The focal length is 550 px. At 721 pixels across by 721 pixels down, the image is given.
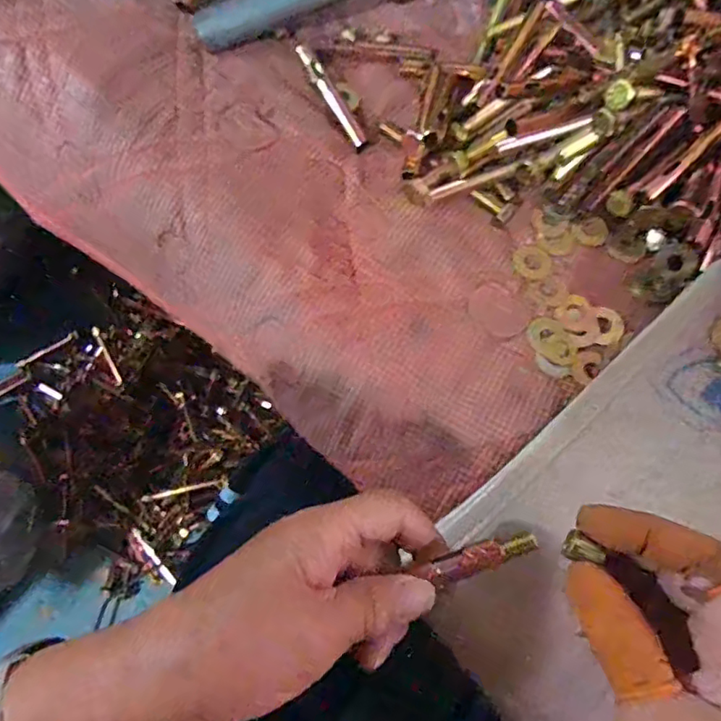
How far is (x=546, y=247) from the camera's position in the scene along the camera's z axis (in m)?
0.346

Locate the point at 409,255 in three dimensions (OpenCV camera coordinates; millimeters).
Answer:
(29, -63, 328)

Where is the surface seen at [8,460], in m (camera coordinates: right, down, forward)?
(-0.453, 0.129, 0.710)

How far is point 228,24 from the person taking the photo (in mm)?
354

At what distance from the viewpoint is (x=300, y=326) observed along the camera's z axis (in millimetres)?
312

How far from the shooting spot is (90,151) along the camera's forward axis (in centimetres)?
35.5

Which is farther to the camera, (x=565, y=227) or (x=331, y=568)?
(x=565, y=227)

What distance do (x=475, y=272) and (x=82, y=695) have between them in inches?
10.72

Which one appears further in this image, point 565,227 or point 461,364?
point 565,227

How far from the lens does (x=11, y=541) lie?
2.138 feet

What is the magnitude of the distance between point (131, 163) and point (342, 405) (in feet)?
0.662

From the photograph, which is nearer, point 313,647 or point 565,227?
point 313,647

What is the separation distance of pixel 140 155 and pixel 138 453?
484 millimetres

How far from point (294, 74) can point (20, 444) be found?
0.612m

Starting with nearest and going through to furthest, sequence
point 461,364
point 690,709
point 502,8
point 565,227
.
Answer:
1. point 690,709
2. point 461,364
3. point 565,227
4. point 502,8

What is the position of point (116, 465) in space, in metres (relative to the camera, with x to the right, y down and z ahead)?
(-0.317, 0.136, 0.716)

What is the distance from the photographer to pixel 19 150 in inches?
15.21

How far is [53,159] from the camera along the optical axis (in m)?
0.372

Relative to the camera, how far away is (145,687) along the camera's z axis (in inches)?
7.12

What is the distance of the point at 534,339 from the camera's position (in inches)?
12.48

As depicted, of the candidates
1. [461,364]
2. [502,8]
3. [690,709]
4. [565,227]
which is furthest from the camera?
[502,8]

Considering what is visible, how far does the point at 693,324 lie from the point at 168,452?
2.067 feet

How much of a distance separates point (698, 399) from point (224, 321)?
277mm
